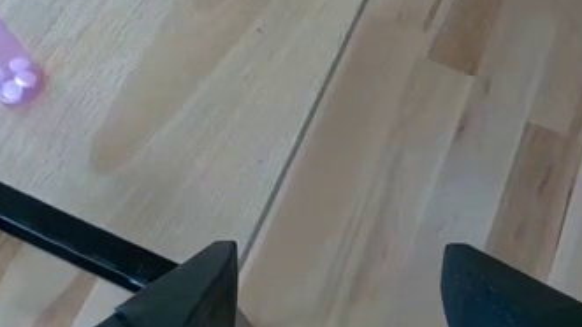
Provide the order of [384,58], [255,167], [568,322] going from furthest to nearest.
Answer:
[384,58] > [255,167] > [568,322]

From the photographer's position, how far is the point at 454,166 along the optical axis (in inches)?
15.35

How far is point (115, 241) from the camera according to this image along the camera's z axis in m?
0.191

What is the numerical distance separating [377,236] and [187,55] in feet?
0.607

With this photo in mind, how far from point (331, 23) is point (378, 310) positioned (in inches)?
7.44

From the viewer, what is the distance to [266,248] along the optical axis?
37.4 cm

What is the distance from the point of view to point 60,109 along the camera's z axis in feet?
0.808

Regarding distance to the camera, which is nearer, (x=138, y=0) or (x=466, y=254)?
(x=466, y=254)

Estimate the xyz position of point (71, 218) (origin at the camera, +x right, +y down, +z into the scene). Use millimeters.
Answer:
(-75, 19, 196)

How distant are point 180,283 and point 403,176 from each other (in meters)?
0.318

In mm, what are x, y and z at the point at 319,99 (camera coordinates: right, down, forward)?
(13, -28, 254)

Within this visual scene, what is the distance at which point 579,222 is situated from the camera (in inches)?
14.76

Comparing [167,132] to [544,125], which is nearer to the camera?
[167,132]

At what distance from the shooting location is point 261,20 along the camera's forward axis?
26.1cm

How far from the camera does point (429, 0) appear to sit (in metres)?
0.436

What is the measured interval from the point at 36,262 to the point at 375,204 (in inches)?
8.95

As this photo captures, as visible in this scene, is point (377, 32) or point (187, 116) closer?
point (187, 116)

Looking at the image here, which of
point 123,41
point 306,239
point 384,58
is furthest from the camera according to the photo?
point 384,58

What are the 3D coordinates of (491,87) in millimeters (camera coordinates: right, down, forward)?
(145, -55, 410)

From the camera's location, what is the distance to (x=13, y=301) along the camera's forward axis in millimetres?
366

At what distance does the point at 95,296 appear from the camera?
1.201 ft

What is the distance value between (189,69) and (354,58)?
0.637 feet

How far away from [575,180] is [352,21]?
0.724 feet
